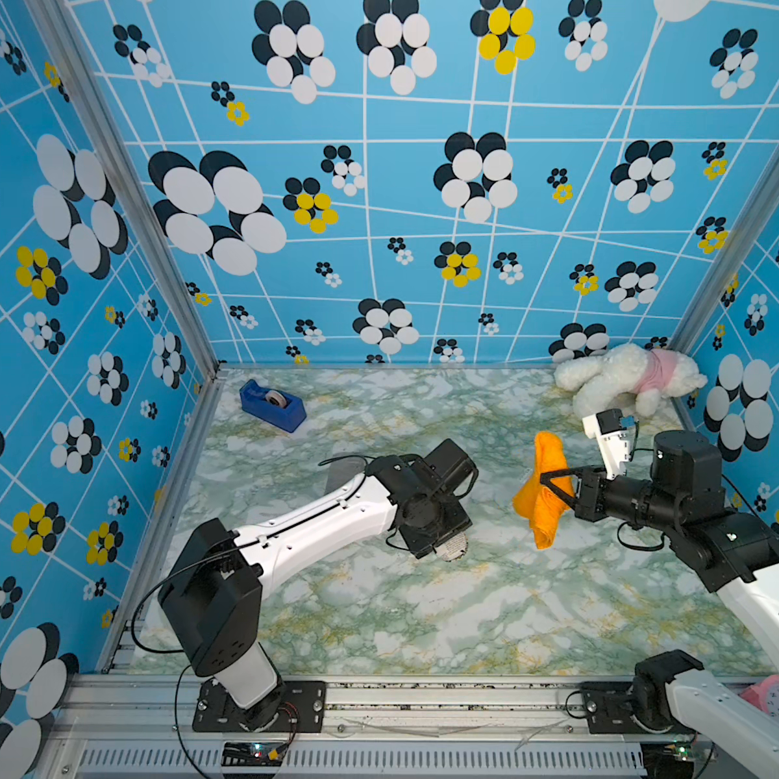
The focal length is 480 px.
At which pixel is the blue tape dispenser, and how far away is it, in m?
(286, 412), 1.072 m
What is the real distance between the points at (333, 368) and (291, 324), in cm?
14.8
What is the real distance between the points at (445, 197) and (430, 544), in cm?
65.9
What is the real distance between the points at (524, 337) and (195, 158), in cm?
80.7
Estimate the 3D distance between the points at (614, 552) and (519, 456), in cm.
26.7
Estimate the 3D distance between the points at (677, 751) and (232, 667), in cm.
67.7
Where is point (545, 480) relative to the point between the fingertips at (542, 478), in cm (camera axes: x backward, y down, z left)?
1.2, 0.1, -0.2
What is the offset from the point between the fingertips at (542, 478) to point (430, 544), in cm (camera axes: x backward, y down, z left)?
-1.0, 10.0, 16.6
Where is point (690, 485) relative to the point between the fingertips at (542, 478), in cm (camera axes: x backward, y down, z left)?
17.8, -1.9, -11.5
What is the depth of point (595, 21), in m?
0.730
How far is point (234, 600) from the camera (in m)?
0.418
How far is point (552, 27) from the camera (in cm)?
74.2
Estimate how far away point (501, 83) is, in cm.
79.1
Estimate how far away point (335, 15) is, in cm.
72.6
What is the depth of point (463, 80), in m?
0.792
